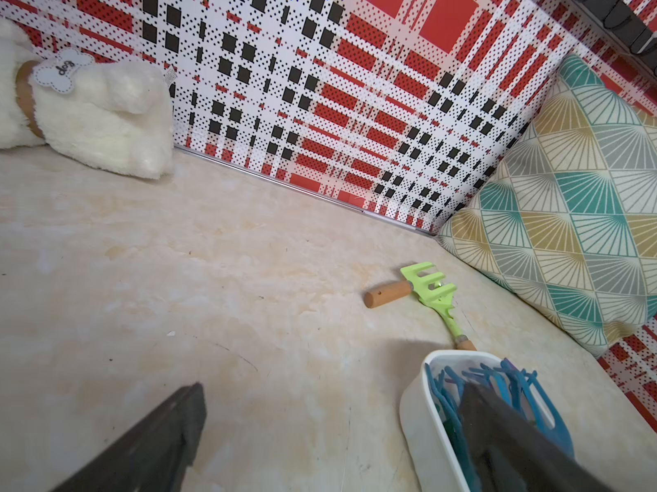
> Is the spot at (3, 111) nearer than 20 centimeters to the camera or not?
no
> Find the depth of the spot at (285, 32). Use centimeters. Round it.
44 centimeters
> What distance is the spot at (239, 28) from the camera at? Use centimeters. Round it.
43 centimeters
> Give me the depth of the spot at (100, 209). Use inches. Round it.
13 inches
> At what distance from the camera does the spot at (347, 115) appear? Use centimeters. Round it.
53 centimeters
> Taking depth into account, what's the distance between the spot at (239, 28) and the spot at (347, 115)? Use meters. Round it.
0.22 meters
